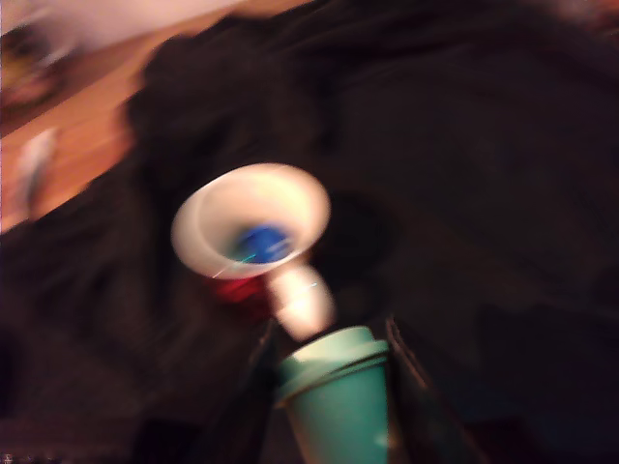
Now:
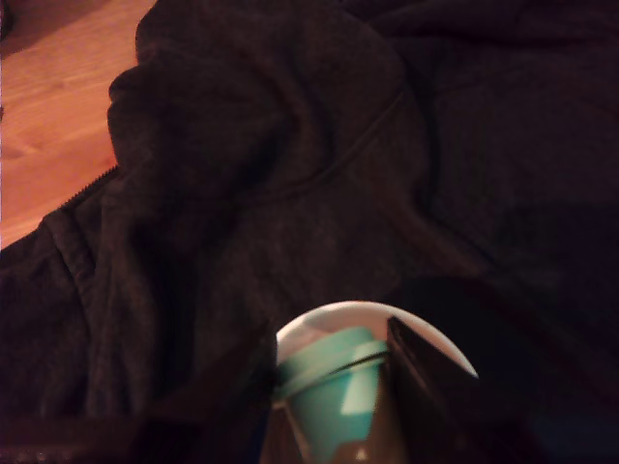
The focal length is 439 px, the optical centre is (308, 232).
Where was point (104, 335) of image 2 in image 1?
[114, 241]
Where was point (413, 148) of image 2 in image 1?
[307, 121]
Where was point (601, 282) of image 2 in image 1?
[434, 183]
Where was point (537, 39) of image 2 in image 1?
[395, 49]
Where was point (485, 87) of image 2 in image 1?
[360, 83]
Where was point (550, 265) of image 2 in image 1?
[400, 178]
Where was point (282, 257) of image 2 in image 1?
hidden
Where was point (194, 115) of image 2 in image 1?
[166, 119]
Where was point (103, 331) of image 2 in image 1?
[114, 239]
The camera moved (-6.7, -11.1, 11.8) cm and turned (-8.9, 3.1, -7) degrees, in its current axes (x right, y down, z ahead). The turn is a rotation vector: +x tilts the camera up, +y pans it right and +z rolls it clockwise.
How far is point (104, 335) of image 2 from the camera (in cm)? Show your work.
In image 1: (114, 241)
Lens distortion: small
With the camera's turn undone = (114, 241) rotated by (8.9, -3.1, 7) degrees = (87, 146)
Shift in y = 146 − 335 = -189 px
Pixels from centre = 146 − 232 = -86 px
Depth = (focal length × move down − pixels from centre × move ahead) ÷ shift = (439 × (-11.1) − (-86) × 11.8) ÷ (-189) = (-4872.9 − (-1014.8)) ÷ (-189) = -3858.1 ÷ (-189) = 20.4 cm
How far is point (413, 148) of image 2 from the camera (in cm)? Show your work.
In image 1: (307, 121)
Lens distortion: small
With the camera's turn undone = (307, 121) rotated by (8.9, -3.1, 7) degrees = (301, 44)
Shift in x = 301 − 413 = -112 px
Pixels from centre = 301 − 308 = -7 px
Depth = (focal length × move right − pixels from centre × move ahead) ÷ shift = (439 × (-6.7) − (-7) × 11.8) ÷ (-112) = (-2941.3 − (-82.6)) ÷ (-112) = -2858.7 ÷ (-112) = 25.5 cm
